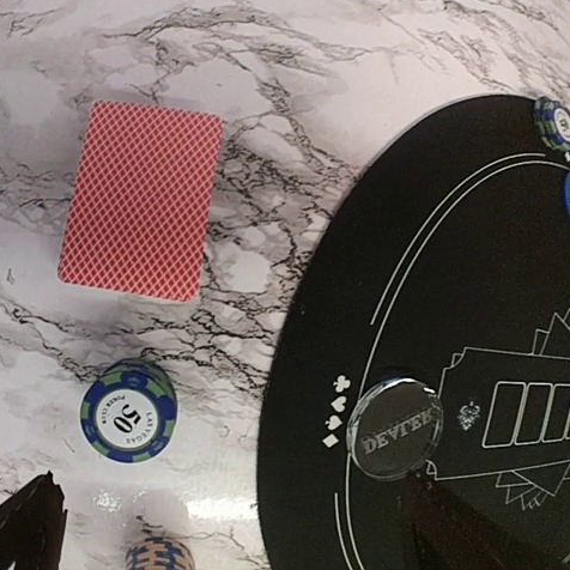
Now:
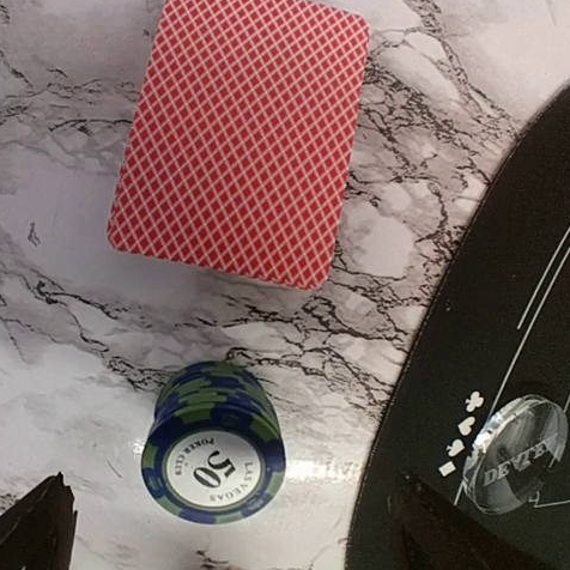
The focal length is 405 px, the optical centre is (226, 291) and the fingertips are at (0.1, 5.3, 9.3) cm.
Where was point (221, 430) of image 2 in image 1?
[128, 389]
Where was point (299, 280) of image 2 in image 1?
[179, 296]
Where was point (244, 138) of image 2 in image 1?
[139, 207]
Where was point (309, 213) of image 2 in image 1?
[182, 252]
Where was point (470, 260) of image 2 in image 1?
[318, 275]
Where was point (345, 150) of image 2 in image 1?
[204, 208]
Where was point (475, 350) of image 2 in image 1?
[335, 342]
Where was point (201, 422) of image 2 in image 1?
[115, 384]
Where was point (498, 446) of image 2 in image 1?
[371, 419]
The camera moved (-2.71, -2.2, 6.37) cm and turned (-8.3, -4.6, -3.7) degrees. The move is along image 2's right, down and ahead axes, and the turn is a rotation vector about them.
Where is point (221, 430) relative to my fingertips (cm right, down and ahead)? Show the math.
In image 1: (128, 389)
Lens distortion: small
Corrected for the turn = (128, 389) rotated by (8.3, 4.6, 3.7) degrees = (160, 322)
Shift in y = 322 − 430 = -108 px
Pixels from centre = 322 − 291 = 31 px
Depth = (focal length × move down − pixels from centre × move ahead) ÷ shift = (405 × (-2.2) − 31 × 6.37) ÷ (-108) = (-891 − 197.47) ÷ (-108) = -1088.47 ÷ (-108) = 10.1 cm
Right of the camera = (x − centre x) × depth ÷ focal length = (221 − 226) × 10.1 ÷ 405 = -0.1 cm
Down from the camera = (y − centre y) × depth ÷ focal length = (430 − 291) × 10.1 ÷ 405 = 3.5 cm
From the fingertips = (right, down, depth) − fingertips = (-0.1, 3.5, 10.1) − (0.1, 5.3, 9.3) = (-0.2, -1.8, 0.8) cm
Would the fingertips close on that exact spot? maybe
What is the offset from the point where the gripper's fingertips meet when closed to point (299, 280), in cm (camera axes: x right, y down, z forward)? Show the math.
In image 1: (179, 296)
Lens distortion: small
Corrected for the turn = (179, 296) rotated by (8.3, 4.6, 3.7) degrees = (213, 235)
Shift in x = 213 − 299 = -86 px
Pixels from centre = 213 − 226 = -13 px
Depth = (focal length × move right − pixels from centre × move ahead) ÷ shift = (405 × (-2.71) − (-13) × 6.37) ÷ (-86) = (-1097.55 − (-82.81)) ÷ (-86) = -1014.74 ÷ (-86) = 11.8 cm
Right of the camera = (x − centre x) × depth ÷ focal length = (299 − 226) × 11.8 ÷ 405 = 2.1 cm
Down from the camera = (y − centre y) × depth ÷ focal length = (280 − 291) × 11.8 ÷ 405 = -0.3 cm
From the fingertips = (right, down, depth) − fingertips = (2.1, -0.3, 11.8) − (0.1, 5.3, 9.3) = (2.0, -5.6, 2.5) cm
Would the fingertips close on that exact spot? no
